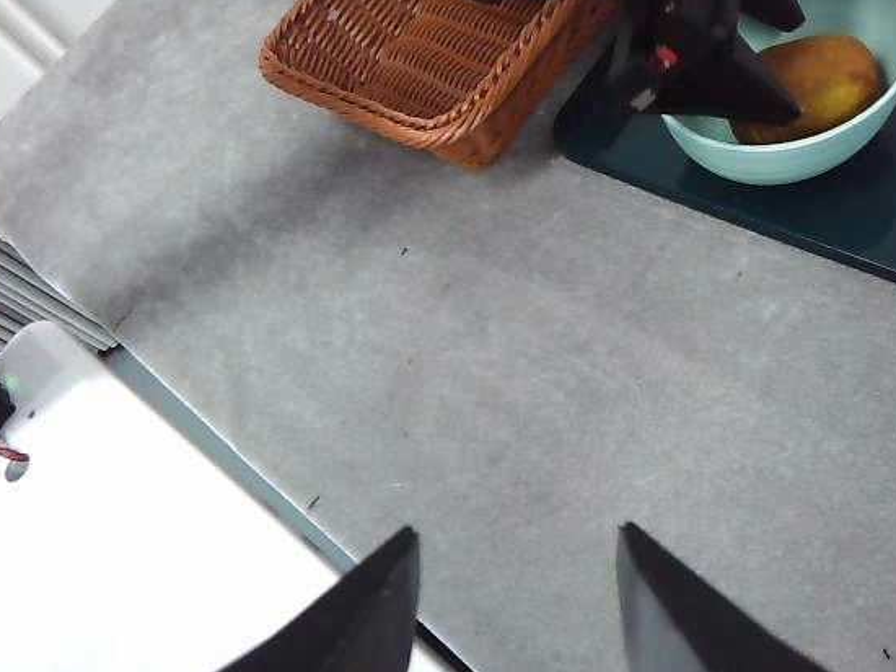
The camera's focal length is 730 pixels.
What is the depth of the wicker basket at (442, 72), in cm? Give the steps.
Physical size ≈ 18.4 cm
Opposite edges: (264, 74), (557, 74)
Apparent size = 557 − 264 = 293 px
Depth = focal length × physical size ÷ apparent size = 730 × 18.4 ÷ 293 = 45.8 cm
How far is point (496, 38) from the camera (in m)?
0.487
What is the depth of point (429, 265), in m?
0.437
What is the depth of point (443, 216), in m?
0.449
